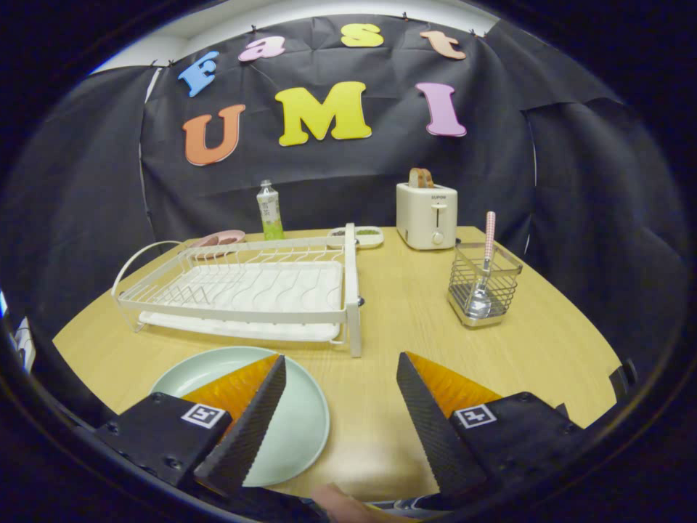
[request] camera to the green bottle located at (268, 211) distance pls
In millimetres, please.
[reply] Around 587 millimetres.
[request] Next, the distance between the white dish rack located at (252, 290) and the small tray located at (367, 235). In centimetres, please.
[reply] I get 37.2 centimetres.
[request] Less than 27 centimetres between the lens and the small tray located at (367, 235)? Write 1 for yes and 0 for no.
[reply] 0
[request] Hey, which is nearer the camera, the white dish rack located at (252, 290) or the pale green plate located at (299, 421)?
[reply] the pale green plate
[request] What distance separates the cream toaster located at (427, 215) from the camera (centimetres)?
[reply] Close to 50.9 centimetres.
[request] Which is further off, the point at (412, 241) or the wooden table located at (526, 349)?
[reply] The point at (412, 241) is more distant.
